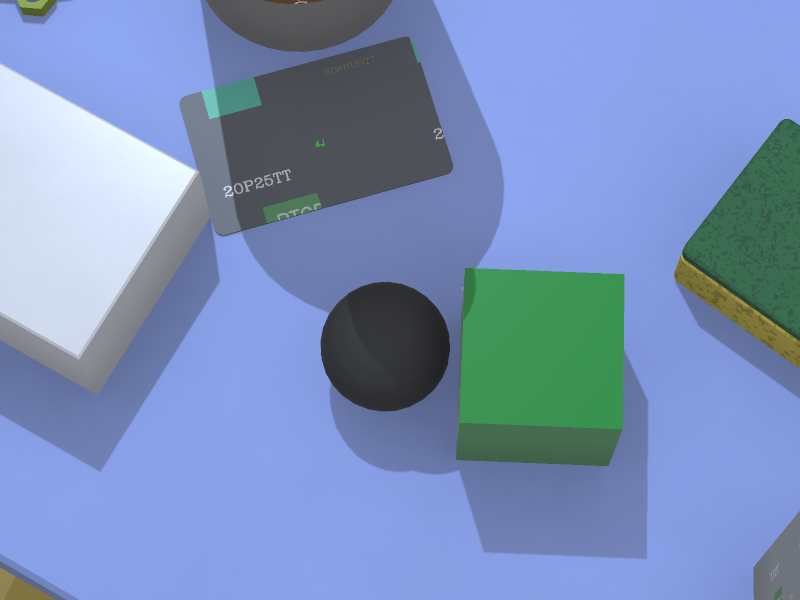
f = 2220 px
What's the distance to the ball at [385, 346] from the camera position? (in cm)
roughly 71.0 centimetres
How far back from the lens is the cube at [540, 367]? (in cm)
roughly 69.9 centimetres
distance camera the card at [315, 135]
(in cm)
roughly 77.6 centimetres
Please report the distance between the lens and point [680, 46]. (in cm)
roughly 78.7 centimetres
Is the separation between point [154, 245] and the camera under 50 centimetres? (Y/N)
N
